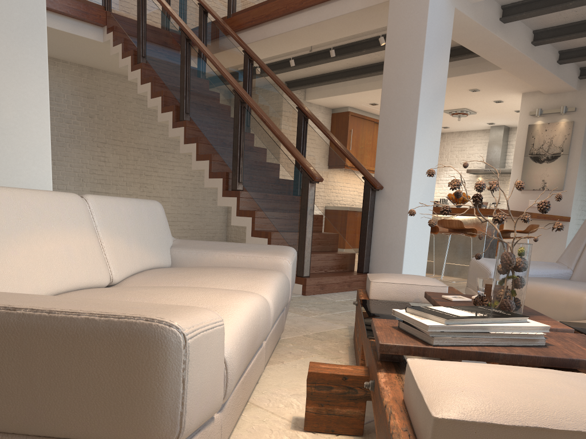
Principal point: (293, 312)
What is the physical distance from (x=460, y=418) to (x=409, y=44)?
4.73 meters

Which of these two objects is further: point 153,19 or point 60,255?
point 153,19

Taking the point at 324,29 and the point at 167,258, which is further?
the point at 324,29

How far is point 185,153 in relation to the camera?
571 cm

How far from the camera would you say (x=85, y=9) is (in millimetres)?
6466

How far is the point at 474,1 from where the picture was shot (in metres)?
4.88

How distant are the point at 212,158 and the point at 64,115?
4.07m

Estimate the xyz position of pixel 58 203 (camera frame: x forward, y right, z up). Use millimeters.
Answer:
(1813, -854, 397)

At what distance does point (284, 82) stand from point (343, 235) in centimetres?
493

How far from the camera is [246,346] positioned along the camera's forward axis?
149 cm

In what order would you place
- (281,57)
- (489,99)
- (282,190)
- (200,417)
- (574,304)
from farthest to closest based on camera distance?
(489,99) → (281,57) → (282,190) → (574,304) → (200,417)

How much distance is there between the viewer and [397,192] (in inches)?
192

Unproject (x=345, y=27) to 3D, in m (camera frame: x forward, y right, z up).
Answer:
(5.73, 0.61, 3.28)

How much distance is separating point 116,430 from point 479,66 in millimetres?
7673

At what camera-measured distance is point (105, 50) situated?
7147mm

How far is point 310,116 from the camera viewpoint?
5453 mm

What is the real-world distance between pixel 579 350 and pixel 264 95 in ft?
17.9

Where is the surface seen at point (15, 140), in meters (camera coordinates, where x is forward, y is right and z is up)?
(2.39, -1.33, 0.82)

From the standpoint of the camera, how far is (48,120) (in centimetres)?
247

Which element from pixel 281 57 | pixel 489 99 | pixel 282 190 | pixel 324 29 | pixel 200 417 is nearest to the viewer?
pixel 200 417

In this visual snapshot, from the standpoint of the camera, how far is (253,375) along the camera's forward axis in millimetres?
1861

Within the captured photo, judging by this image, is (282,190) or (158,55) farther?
(158,55)

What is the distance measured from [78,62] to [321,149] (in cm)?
487
